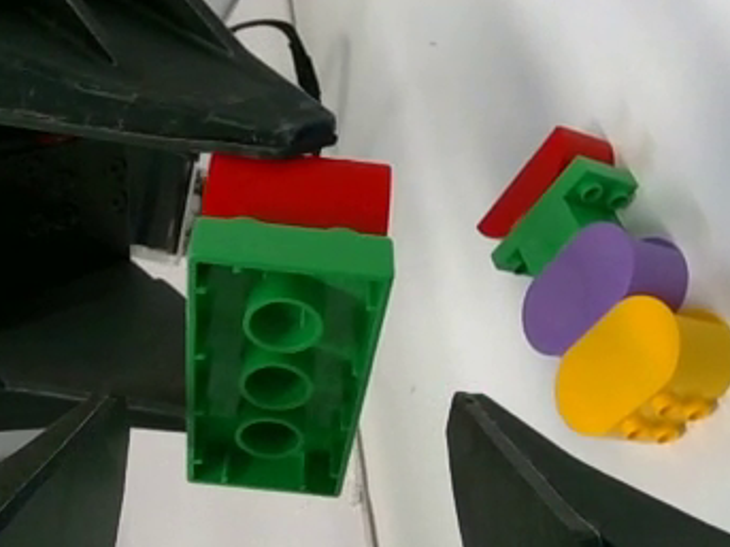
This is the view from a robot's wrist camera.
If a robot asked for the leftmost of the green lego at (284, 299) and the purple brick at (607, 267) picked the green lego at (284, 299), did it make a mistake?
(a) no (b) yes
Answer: a
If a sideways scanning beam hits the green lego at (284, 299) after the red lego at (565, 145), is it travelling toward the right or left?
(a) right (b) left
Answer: b
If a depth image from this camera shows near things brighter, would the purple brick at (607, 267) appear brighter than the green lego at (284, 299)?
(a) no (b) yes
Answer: a
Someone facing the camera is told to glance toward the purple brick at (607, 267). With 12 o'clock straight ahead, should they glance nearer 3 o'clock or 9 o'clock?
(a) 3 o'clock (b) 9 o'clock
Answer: b
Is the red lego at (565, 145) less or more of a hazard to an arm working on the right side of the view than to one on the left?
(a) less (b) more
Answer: b
